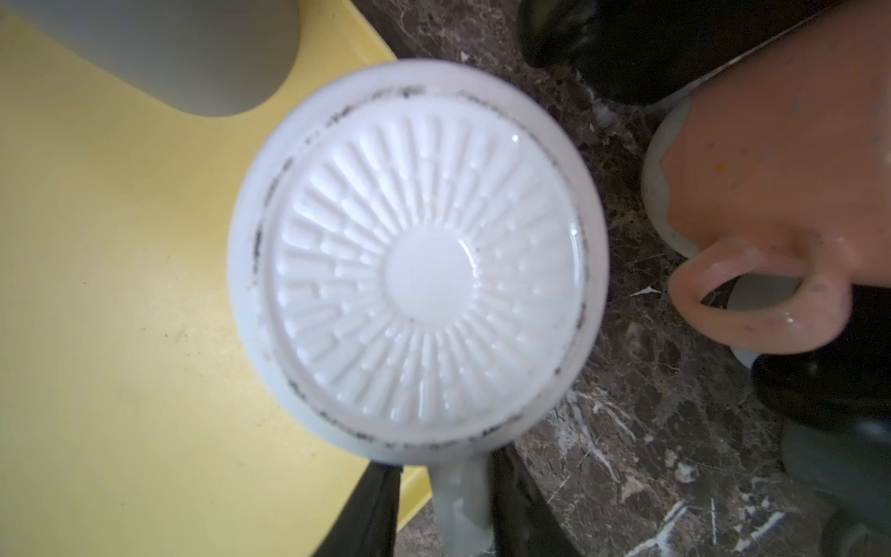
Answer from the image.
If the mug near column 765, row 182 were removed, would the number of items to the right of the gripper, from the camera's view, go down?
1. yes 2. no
1. yes
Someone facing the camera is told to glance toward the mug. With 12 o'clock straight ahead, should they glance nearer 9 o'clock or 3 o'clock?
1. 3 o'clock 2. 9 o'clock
2. 9 o'clock
